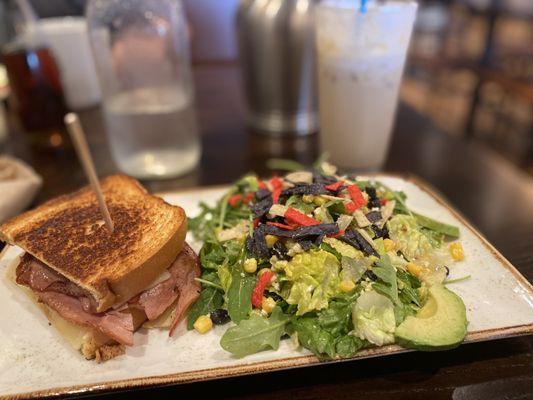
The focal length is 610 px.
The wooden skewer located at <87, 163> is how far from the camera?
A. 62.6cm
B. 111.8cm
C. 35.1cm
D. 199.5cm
C. 35.1cm
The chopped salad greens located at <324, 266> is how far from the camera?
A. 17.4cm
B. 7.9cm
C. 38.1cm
C. 38.1cm
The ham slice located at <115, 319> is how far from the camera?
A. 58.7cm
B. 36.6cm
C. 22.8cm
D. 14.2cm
B. 36.6cm
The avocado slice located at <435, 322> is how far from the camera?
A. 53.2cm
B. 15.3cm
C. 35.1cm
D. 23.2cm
C. 35.1cm
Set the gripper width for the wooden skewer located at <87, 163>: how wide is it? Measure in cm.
0.6cm
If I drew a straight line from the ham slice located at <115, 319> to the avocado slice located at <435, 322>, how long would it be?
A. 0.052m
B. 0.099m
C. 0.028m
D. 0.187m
D. 0.187m
